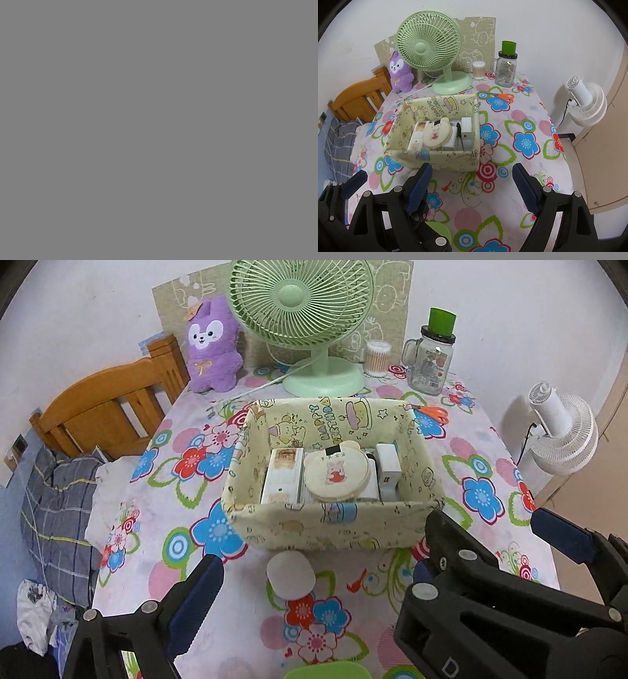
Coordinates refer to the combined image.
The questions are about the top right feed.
Is the white charger at (466,128) located more distant from the camera compared to the spot at pixel (484,109)? Nope
What's the distance from my viewpoint to the round bear-print case at (436,133), in metres? Round it. Digits only. 0.26
The cream fabric storage box at (442,157) and the white charger at (466,128): distance, in metres? Round it. Digits only. 0.11
